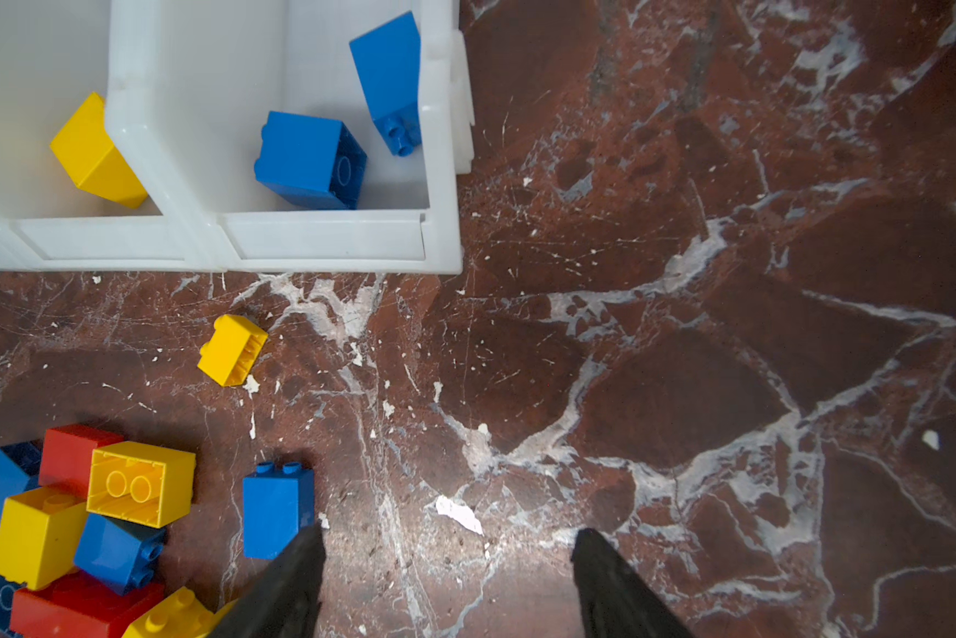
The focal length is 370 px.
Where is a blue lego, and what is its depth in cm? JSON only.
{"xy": [279, 491], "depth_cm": 19.0}
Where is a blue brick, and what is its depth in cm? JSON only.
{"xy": [312, 156], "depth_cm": 17.1}
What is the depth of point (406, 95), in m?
0.17
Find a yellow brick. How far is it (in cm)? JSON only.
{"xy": [45, 516], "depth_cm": 20.0}
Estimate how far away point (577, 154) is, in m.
0.18
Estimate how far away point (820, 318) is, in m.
0.16
